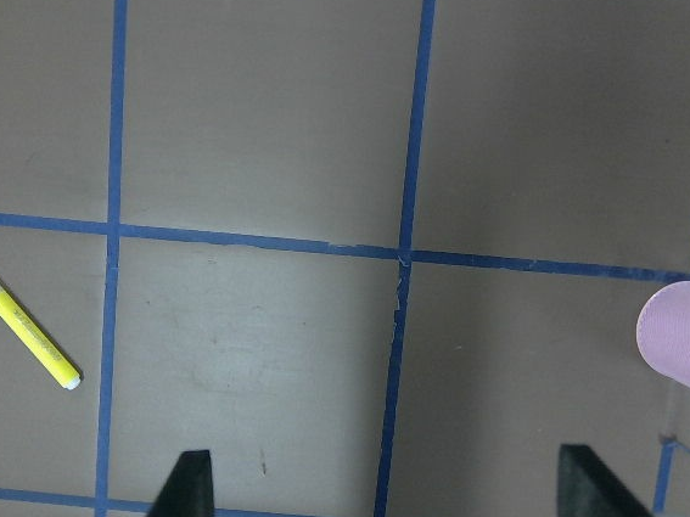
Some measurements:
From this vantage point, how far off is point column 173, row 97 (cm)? Approximately 44.3 centimetres.
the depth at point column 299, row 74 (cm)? Approximately 44.2 centimetres.
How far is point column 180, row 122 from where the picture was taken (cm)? Approximately 44.5 centimetres.
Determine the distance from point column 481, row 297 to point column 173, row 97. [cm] Approximately 29.6 centimetres.
